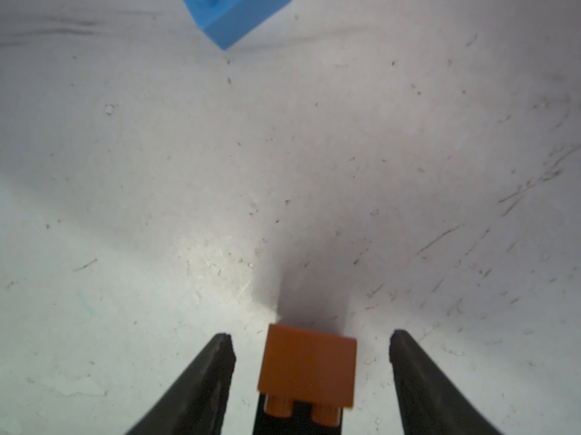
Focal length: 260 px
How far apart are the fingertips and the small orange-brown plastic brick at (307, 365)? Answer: It's 0.6cm.
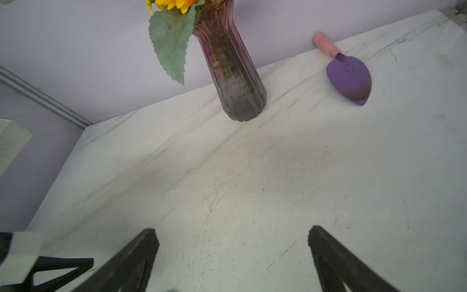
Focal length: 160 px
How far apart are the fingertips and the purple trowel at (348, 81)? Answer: It's 33.4cm.
